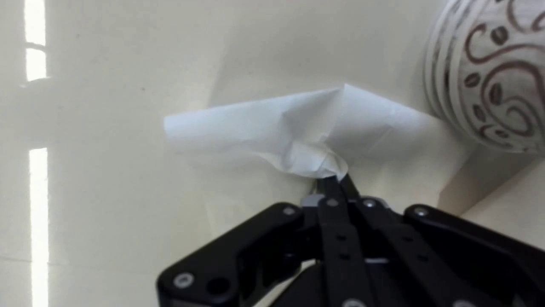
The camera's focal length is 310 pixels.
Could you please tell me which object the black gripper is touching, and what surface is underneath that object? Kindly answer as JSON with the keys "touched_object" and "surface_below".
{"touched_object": "white paper or napkin", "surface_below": "shiny pale surface"}

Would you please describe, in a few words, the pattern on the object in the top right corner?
Brown swirls and bean-like shapes

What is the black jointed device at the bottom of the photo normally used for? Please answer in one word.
Gripping

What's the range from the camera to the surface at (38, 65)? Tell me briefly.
13.4 centimeters from the camera.

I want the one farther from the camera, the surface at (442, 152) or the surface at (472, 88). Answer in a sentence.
The surface at (442, 152) lies farther out.

